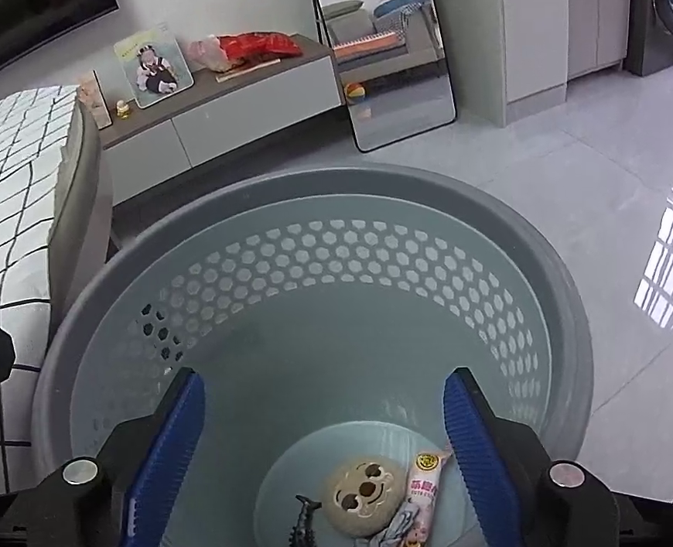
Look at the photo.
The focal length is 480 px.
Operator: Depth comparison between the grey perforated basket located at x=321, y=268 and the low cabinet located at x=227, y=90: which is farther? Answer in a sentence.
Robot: Between the grey perforated basket located at x=321, y=268 and the low cabinet located at x=227, y=90, the more distant from the lens is the low cabinet.
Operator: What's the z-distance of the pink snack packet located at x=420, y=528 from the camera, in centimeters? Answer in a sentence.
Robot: The camera is separated from the pink snack packet located at x=420, y=528 by 33.6 cm.
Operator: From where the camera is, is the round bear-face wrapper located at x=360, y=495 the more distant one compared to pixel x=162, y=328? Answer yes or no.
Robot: yes
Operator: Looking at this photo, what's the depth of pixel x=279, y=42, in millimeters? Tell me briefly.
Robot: The camera sees pixel x=279, y=42 at a depth of 1374 mm.
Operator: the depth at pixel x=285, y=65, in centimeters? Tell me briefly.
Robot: Pixel x=285, y=65 appears at a camera distance of 136.8 cm.
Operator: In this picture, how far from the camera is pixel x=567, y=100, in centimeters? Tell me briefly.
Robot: The camera sees pixel x=567, y=100 at a depth of 167.2 cm.
